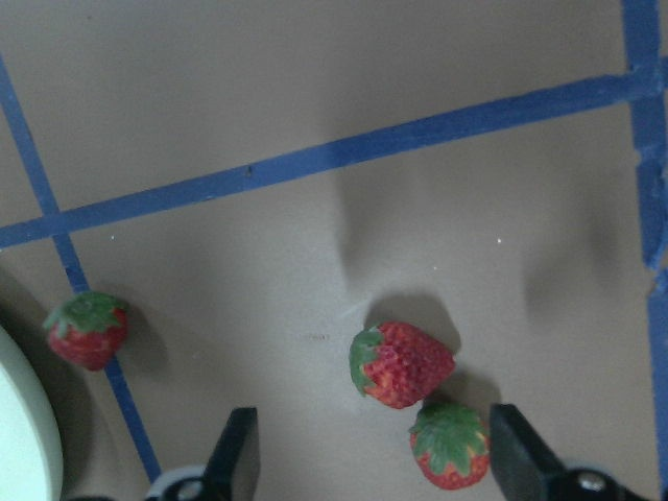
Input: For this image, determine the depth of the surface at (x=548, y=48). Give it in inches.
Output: 6.0 in.
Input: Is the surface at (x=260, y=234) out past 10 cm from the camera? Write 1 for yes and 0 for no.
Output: 1
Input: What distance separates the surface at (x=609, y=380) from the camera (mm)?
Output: The camera is 181 mm from the surface at (x=609, y=380).
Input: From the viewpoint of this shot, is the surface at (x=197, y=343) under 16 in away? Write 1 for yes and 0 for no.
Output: 1
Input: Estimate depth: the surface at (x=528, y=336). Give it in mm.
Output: I'd estimate 183 mm.
